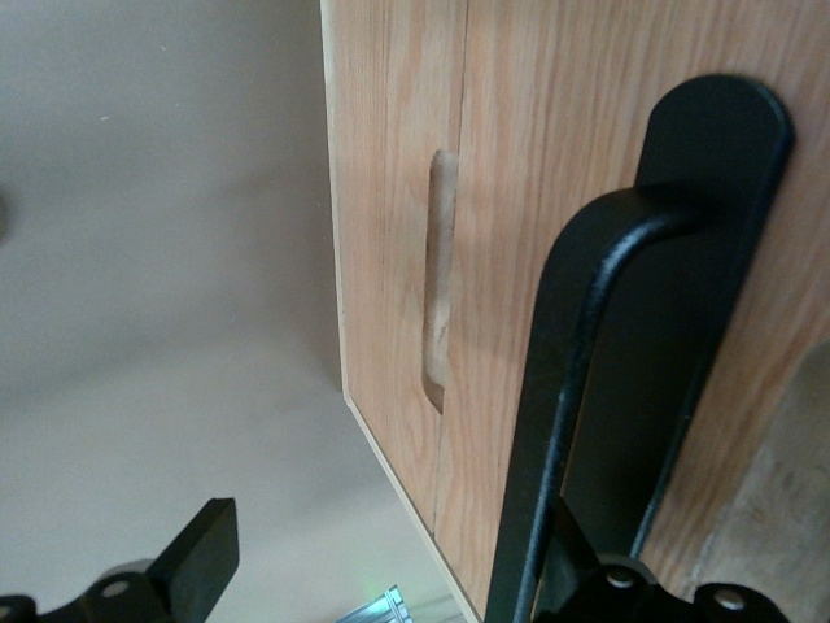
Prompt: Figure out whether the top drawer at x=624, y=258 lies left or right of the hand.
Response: right

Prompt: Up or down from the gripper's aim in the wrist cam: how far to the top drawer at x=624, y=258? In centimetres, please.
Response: 7.4 centimeters up

